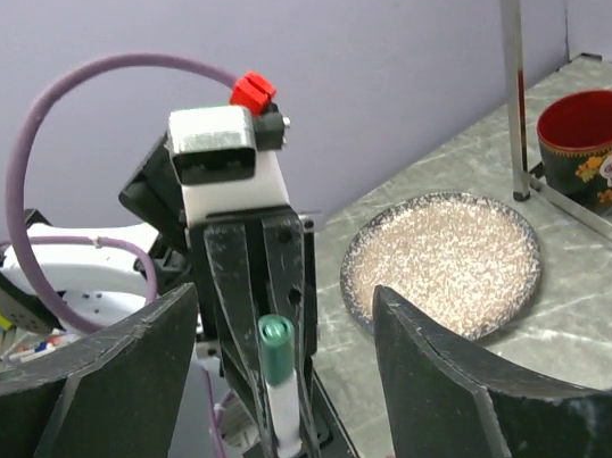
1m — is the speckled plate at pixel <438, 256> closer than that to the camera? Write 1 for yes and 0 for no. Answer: 1
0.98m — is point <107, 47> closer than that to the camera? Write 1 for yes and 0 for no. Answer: 1
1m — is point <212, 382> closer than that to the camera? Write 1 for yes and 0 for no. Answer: 1
